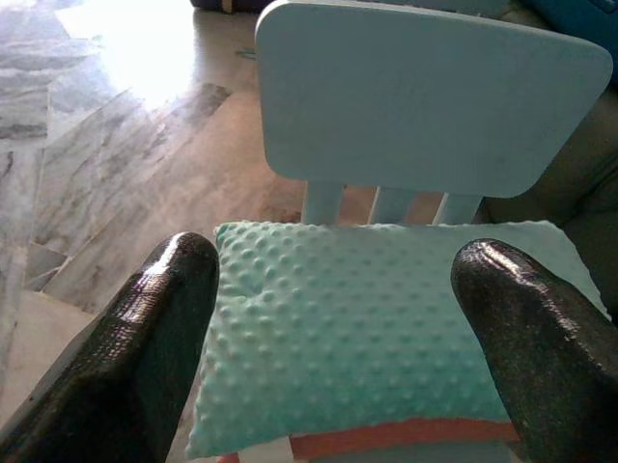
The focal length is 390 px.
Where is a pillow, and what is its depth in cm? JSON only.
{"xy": [357, 327], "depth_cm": 37.5}
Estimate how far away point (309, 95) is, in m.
0.41
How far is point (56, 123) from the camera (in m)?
1.18
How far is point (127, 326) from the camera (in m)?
0.06
